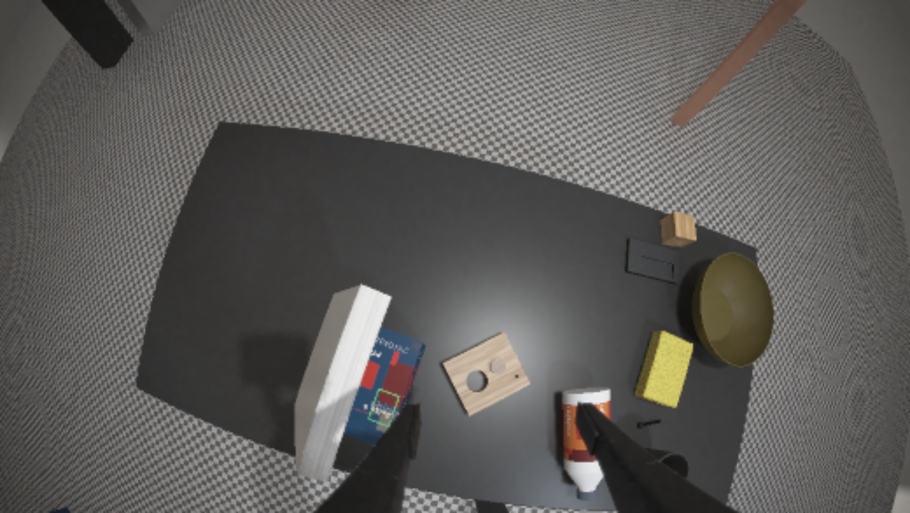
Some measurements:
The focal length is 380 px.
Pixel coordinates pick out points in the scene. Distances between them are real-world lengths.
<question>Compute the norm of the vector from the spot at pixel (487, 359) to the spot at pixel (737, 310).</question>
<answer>about 0.469 m</answer>
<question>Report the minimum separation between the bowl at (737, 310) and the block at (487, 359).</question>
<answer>about 0.274 m</answer>
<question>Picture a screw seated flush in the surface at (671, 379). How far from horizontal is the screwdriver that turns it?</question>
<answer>about 90°</answer>
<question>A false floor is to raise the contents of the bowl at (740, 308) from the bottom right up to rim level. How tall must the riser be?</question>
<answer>about 0.068 m</answer>
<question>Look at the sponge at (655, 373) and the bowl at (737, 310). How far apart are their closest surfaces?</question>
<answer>about 0.014 m</answer>
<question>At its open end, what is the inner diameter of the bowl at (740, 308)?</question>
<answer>about 0.182 m</answer>
